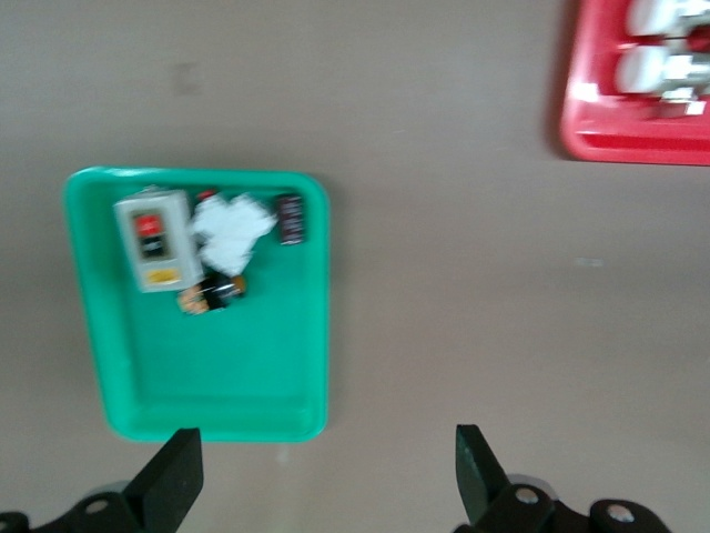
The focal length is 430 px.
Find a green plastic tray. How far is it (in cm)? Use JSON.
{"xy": [237, 372], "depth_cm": 53.4}
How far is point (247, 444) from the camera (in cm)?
57.4
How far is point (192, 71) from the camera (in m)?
0.419
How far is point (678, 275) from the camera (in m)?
0.507
